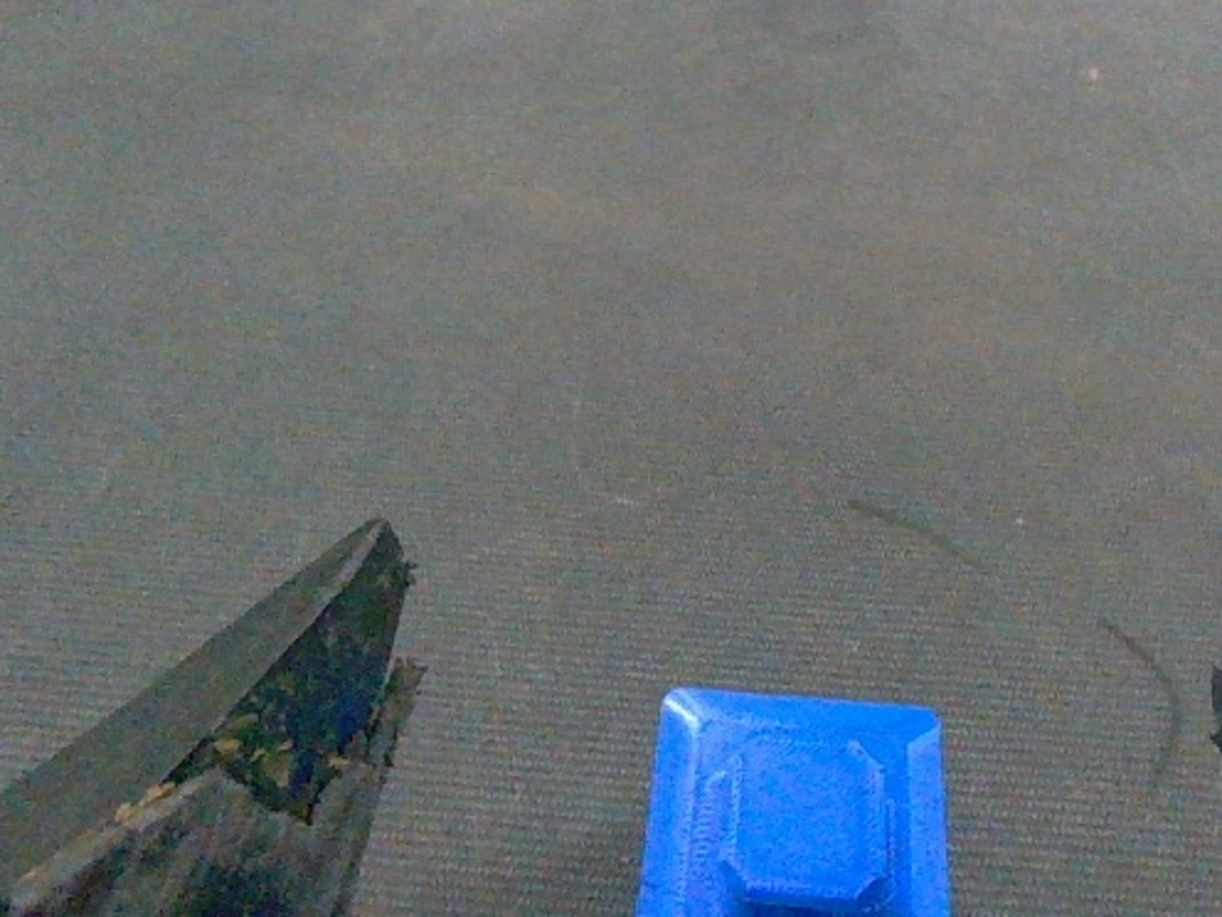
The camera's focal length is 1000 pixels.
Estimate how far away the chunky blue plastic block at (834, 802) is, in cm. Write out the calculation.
Actual size ≈ 4.1 cm
Opposite edges: (654, 802), (944, 802)
Apparent size = 944 − 654 = 290 px
Depth = focal length × actual size ÷ apparent size = 1000 × 4.1 ÷ 290 = 14.1 cm
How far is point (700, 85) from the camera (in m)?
0.422
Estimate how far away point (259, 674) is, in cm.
7.6
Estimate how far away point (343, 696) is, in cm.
8.6
